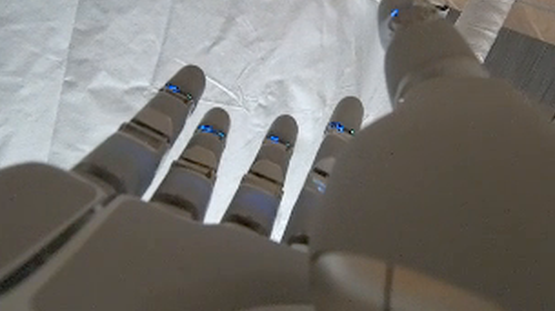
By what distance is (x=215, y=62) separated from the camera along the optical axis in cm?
66.4

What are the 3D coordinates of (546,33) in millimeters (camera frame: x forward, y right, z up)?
(627, 444, 185)

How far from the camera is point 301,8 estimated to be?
0.72 metres

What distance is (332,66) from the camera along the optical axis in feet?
2.76

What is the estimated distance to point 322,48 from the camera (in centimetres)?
80.2

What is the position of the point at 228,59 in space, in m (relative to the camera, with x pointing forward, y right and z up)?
(0.674, -0.080, 0.151)

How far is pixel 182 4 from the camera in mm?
586

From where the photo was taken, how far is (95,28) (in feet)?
1.75

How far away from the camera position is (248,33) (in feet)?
2.22

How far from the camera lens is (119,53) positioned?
0.57 metres

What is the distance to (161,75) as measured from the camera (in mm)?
619
